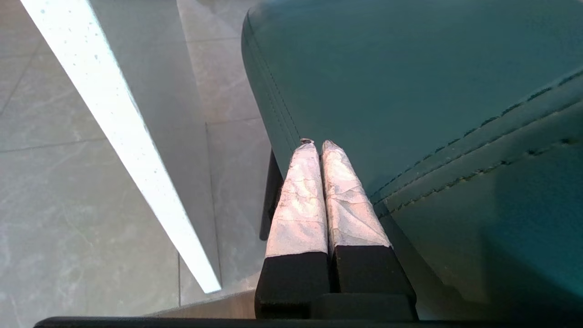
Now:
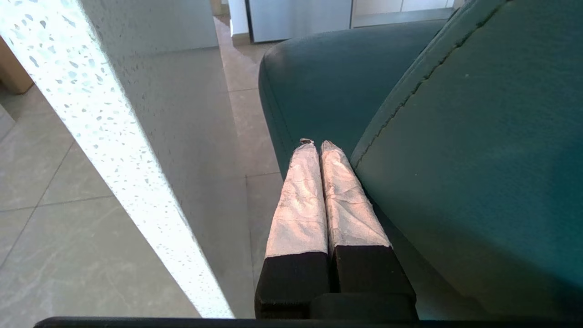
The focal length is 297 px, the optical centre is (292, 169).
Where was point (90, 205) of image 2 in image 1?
[41, 152]
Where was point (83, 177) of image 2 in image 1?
[30, 125]
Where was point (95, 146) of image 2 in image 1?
[44, 9]
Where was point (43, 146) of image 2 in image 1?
out of view
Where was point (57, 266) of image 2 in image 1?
[9, 211]
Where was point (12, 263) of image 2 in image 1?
out of view
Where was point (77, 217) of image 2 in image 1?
[27, 164]
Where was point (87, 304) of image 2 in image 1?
[47, 245]
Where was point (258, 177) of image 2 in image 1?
[218, 125]
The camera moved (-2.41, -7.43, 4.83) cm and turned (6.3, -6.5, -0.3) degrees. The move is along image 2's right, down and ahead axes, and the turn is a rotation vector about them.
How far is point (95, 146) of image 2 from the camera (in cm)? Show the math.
In image 1: (44, 9)
Lens distortion: small
Without the rotation = (44, 9) rotated by (-6.3, 6.5, 0.3) degrees = (107, 58)
Disparity in y = 58 - 146 = -88 px
Pixels from centre = 58 - 169 = -111 px
Depth = (focal length * move down - pixels from centre * move ahead) / disparity = (297 * (-7.43) - (-111) * 4.83) / (-88) = (-2206.71 - (-536.13)) / (-88) = -1670.58 / (-88) = 19.0 cm
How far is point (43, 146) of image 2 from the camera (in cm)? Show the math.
In image 1: out of view, so can't triangulate
Depth by eye ~ 128.2 cm
